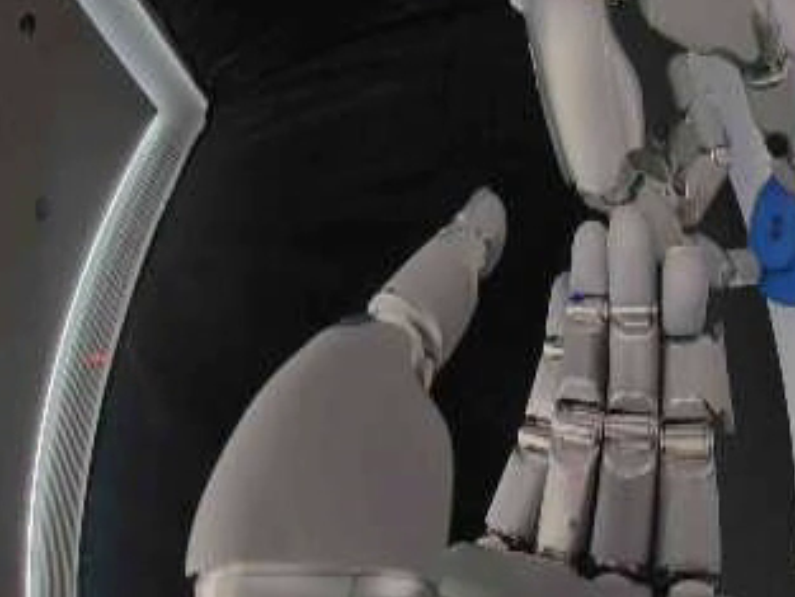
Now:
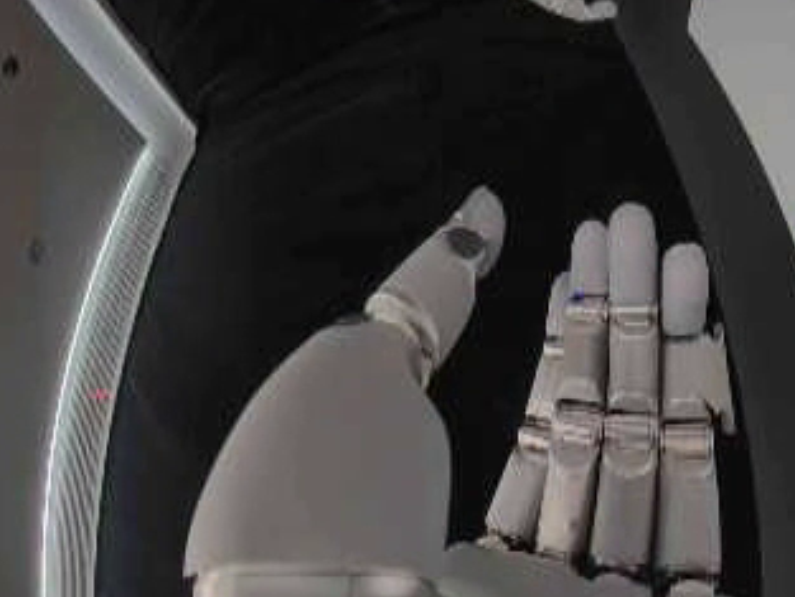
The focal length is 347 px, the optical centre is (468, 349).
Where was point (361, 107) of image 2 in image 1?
[373, 100]
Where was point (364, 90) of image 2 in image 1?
[377, 82]
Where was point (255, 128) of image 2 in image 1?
[267, 108]
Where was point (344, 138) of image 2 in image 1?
[354, 128]
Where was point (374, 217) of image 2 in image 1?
[379, 209]
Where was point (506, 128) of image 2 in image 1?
[513, 135]
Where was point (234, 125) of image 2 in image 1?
[247, 103]
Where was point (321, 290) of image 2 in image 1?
[323, 276]
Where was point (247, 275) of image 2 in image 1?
[251, 253]
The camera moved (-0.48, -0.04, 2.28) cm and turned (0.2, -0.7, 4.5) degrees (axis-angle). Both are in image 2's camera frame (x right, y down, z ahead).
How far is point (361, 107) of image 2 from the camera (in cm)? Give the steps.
Same point in image 1: (373, 100)
Lens distortion: too large to triangulate
Depth ≈ 99.8 cm
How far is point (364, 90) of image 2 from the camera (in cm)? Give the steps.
Same point in image 1: (377, 82)
Lens distortion: too large to triangulate
Depth ≈ 102.6 cm
